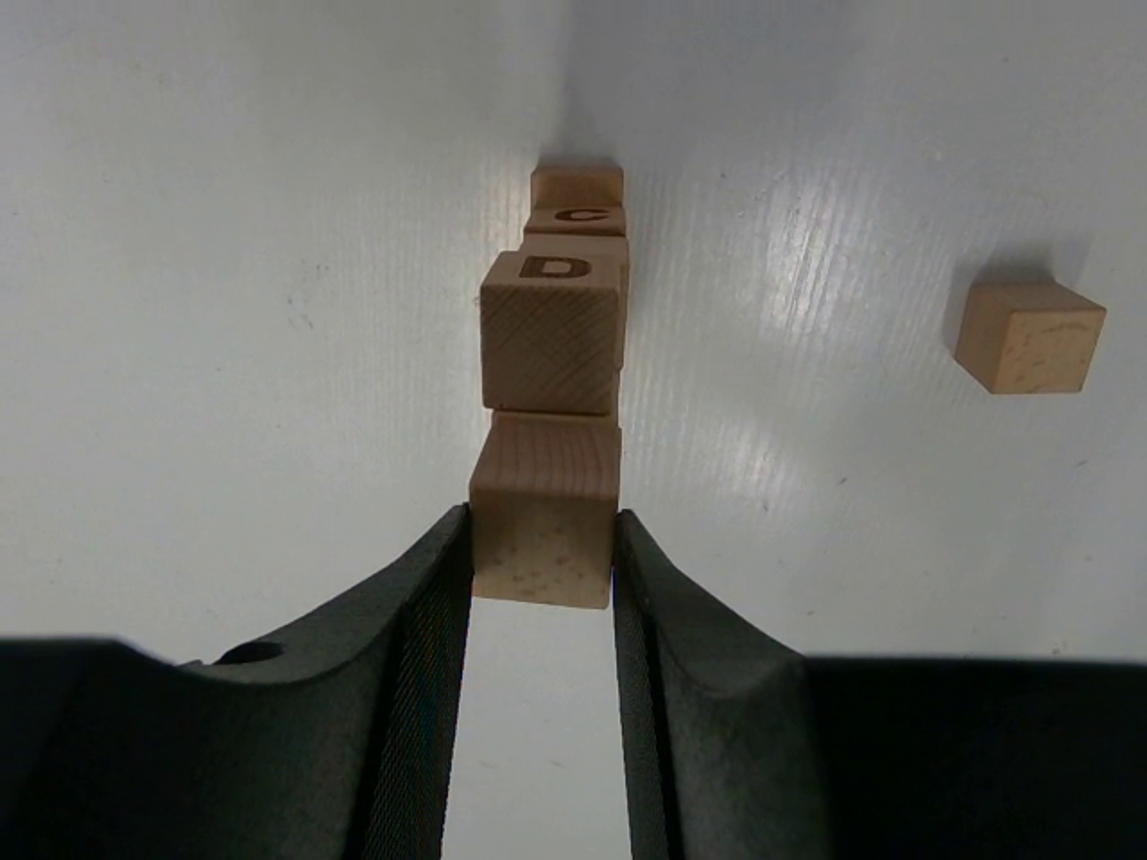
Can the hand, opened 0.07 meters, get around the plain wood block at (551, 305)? Yes
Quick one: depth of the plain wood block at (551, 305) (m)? 0.152 meters
